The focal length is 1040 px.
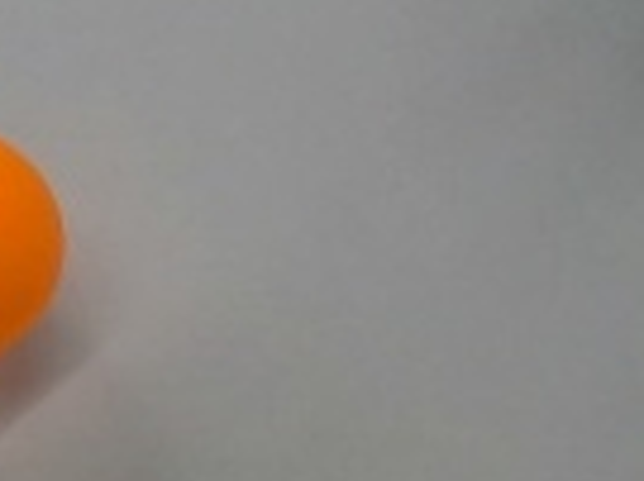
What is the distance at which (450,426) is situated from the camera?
0.651 ft

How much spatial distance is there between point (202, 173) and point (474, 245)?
59 mm

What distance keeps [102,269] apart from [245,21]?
88mm

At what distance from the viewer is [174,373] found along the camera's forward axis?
0.188m

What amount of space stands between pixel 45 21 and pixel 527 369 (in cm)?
13.2

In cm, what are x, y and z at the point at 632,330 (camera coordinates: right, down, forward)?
(6.1, 1.8, 22.7)

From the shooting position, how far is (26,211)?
0.161 metres

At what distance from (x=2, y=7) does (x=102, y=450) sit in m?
0.119

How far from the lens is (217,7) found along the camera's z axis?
0.259 meters

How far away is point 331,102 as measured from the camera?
24.8 centimetres

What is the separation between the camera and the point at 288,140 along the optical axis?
0.773ft

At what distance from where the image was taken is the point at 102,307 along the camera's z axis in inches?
7.57

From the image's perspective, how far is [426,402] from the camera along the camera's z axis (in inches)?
7.90

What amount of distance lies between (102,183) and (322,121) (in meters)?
0.056

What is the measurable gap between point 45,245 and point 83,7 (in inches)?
3.98

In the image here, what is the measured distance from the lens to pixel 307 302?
0.208m

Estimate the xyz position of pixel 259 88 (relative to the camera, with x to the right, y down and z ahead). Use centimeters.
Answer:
(-1.5, -3.6, 24.4)

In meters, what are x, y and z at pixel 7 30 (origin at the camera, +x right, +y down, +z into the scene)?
(-0.074, -0.049, 0.233)
